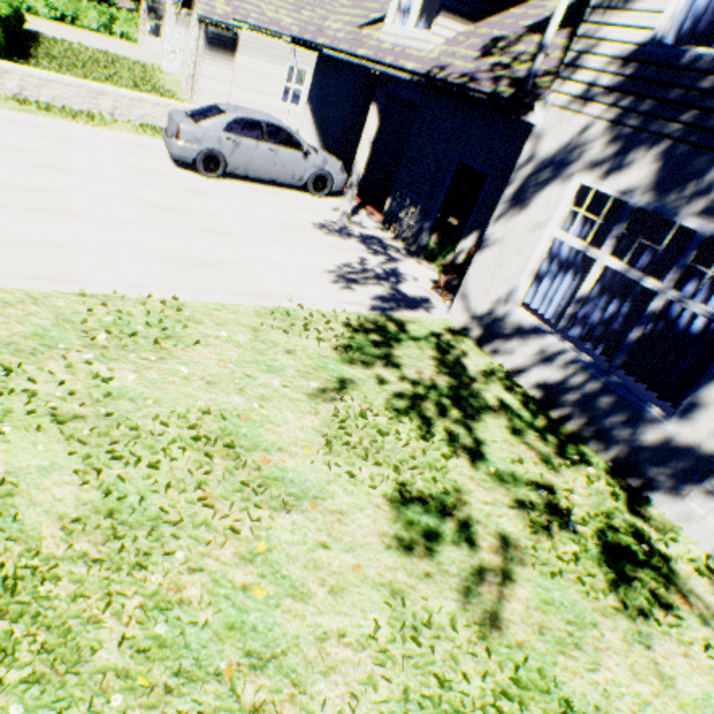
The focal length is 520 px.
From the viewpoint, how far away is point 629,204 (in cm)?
679

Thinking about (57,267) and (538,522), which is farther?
(57,267)

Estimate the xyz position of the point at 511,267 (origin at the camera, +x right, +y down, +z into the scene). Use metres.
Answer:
(2.31, -1.37, 8.33)

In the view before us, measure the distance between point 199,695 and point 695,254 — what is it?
6685mm

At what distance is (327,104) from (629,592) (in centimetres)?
1544

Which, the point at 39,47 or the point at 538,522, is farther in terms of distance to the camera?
the point at 39,47

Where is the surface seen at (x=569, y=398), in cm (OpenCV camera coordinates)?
(283, 57, 739)

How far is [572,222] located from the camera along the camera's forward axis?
7882 millimetres

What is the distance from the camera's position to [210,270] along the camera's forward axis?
8.10m

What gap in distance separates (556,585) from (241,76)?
22.0 m

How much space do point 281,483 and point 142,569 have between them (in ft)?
4.86

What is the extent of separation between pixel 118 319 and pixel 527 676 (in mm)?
5499

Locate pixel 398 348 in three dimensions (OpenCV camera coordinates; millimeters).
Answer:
(569, -124, 7854)

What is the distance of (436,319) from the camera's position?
9.32 metres

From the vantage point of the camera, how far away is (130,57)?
102 feet

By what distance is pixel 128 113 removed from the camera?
1554 cm

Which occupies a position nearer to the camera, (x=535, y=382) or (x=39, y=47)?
(x=535, y=382)

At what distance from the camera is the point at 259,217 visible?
1123 cm

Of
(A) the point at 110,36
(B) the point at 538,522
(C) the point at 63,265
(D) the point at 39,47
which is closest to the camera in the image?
(B) the point at 538,522

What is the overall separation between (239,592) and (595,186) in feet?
21.5

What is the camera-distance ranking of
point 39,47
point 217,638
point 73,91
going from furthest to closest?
point 39,47
point 73,91
point 217,638

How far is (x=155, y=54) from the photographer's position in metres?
36.1

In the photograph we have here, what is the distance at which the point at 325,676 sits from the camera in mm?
3336
